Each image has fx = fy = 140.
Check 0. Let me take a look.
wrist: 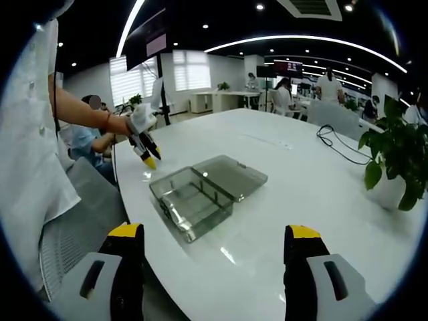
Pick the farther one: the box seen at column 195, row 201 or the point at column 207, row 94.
The point at column 207, row 94, I'd say.
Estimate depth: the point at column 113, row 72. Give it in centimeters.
I'd estimate 317.0 centimetres.
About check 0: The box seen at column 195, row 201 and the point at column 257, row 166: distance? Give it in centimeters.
roughly 21.8 centimetres
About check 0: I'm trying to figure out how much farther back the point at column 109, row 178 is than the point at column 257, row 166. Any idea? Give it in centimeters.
It's 42.0 centimetres deeper.
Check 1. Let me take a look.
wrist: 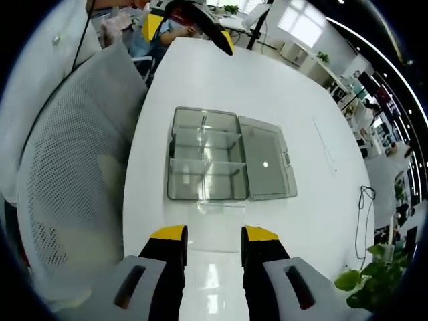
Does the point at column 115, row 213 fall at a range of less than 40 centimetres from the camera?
yes
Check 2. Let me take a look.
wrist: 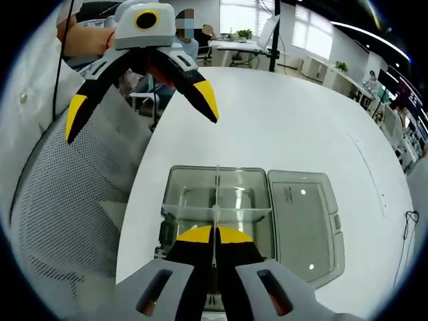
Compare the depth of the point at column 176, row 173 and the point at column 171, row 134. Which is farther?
That's the point at column 171, row 134.
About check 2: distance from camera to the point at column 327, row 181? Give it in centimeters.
16.6 centimetres.
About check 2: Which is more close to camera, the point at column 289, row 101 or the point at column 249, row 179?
The point at column 249, row 179, by the look of it.
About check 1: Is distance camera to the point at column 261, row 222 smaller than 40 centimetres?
yes
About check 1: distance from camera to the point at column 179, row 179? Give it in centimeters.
About 22.5 centimetres from the camera.
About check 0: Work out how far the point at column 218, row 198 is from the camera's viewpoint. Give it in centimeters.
29.5 centimetres from the camera.
